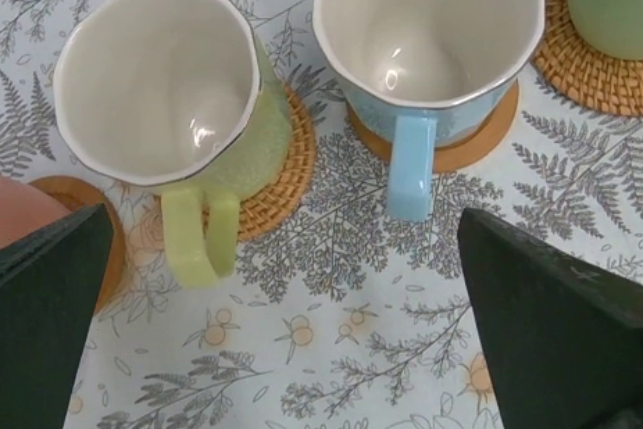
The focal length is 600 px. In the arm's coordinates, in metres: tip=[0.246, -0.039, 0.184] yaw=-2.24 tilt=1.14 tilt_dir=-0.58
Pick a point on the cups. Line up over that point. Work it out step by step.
Cups: pixel (428, 15)
Where the gripper would land: (353, 266)
Offset right in the picture ≈ 0.045 m
Offset up in the picture ≈ 0.117 m
Picture right, in the arm's axes = (cos(yaw), sin(yaw)) = (cos(-2.24), sin(-2.24)) = (-0.620, -0.784)
Picture up, in the arm's axes = (-sin(yaw), cos(yaw)) = (0.784, -0.620)
Move = offset right × picture right + offset up × picture up = 0.045 × (-0.620, -0.784) + 0.117 × (0.784, -0.620) = (0.064, -0.108) m
Target = tip + move = (0.246, -0.039) + (0.064, -0.108) = (0.310, -0.147) m
Length of the move = √(0.064² + (-0.108)²) = 0.126 m
Lined up before moving (within 0.02 m)? 0.126 ≥ 0.02, so no
